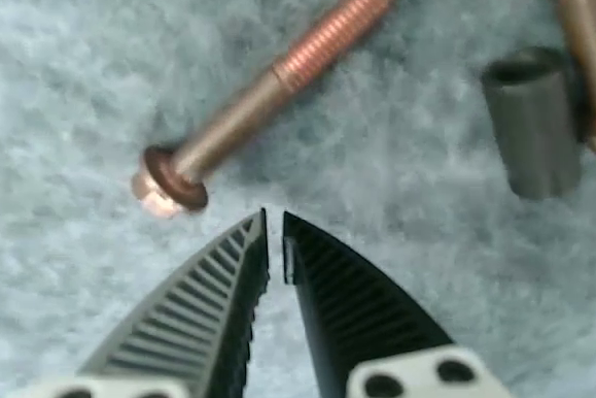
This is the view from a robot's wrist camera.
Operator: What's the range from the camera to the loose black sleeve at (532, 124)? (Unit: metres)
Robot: It's about 0.108 m away.
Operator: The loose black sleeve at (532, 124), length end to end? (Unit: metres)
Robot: It's about 0.037 m long.
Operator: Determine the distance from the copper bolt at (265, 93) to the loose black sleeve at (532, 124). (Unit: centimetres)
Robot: Around 6.3 cm, point to point.
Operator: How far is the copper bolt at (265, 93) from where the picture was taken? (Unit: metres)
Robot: The copper bolt at (265, 93) sits about 0.111 m away.
